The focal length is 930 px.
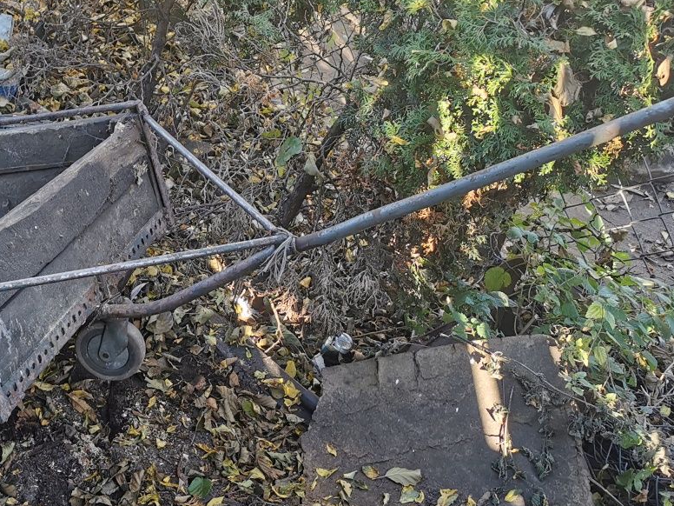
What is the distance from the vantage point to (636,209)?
20.8 feet

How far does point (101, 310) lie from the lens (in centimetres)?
327

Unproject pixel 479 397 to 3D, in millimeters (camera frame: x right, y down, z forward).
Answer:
(553, 577, 3872)

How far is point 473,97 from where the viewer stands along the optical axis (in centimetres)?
348

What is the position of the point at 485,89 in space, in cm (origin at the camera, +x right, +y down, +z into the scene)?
(51, -58, 345)

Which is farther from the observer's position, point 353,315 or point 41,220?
point 353,315

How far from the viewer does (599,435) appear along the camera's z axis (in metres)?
4.00

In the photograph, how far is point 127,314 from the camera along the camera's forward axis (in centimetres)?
327

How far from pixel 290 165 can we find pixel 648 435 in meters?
2.03

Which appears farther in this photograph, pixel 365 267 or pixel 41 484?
pixel 365 267

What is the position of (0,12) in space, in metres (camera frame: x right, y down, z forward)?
(-2.13, -1.54, 5.67)

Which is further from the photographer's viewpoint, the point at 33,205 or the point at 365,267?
the point at 365,267

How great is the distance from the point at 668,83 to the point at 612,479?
155cm

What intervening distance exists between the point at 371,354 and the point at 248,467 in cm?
88

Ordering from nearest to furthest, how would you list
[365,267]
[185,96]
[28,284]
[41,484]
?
[28,284] → [41,484] → [365,267] → [185,96]

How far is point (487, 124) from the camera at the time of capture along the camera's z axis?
350 centimetres

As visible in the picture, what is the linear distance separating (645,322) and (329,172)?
4.81 ft

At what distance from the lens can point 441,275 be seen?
4.25 meters

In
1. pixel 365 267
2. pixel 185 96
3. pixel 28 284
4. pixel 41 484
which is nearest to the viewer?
pixel 28 284

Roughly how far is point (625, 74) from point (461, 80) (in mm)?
532

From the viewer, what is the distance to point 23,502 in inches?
133

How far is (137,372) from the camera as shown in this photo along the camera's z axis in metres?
3.97

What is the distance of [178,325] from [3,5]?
2.70 meters
